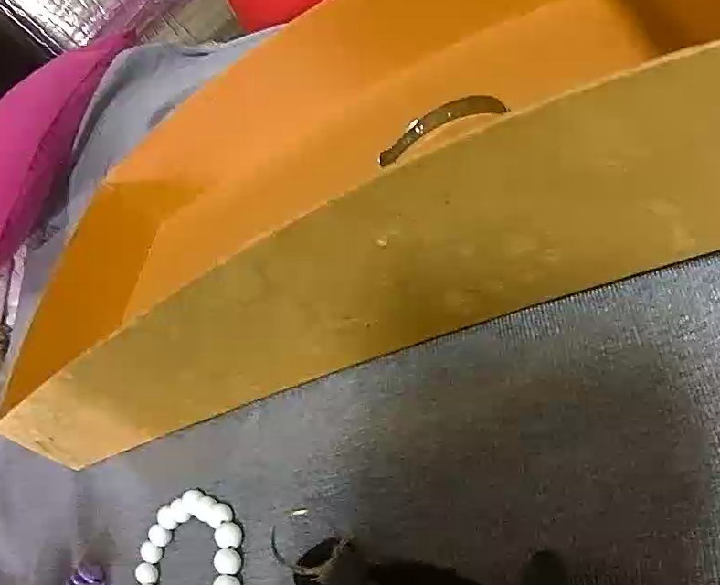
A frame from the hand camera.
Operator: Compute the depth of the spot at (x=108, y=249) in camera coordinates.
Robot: around 371 millimetres
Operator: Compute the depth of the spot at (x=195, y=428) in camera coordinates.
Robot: around 234 millimetres
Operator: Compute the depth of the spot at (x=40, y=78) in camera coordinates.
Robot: around 602 millimetres
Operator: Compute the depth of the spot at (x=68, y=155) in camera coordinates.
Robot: around 588 millimetres
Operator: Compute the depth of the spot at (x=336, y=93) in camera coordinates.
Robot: around 318 millimetres
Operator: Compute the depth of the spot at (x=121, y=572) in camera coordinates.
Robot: around 221 millimetres
